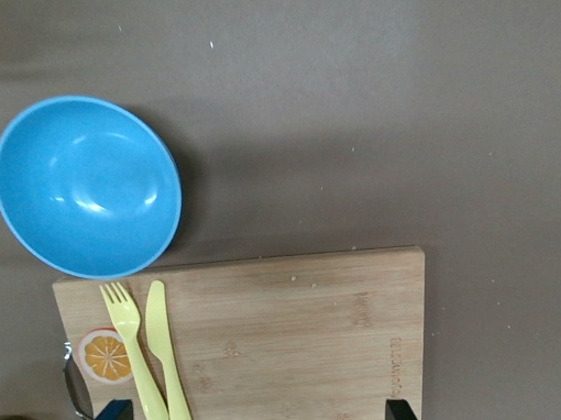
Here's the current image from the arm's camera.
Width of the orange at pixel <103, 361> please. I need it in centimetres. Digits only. 4.6
